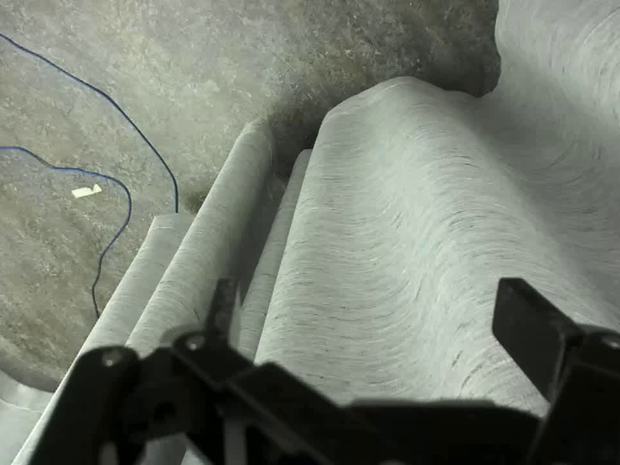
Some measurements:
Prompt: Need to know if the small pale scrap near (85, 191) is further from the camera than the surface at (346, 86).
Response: yes

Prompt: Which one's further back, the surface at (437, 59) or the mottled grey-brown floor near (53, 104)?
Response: It would be the mottled grey-brown floor near (53, 104).

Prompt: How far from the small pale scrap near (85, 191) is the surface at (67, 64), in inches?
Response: Close to 16.9 inches.

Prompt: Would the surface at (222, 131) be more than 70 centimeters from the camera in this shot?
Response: yes

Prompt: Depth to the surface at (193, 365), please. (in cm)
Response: It's 10.5 centimeters away.

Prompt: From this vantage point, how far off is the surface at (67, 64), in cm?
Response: It's 139.6 centimeters away.

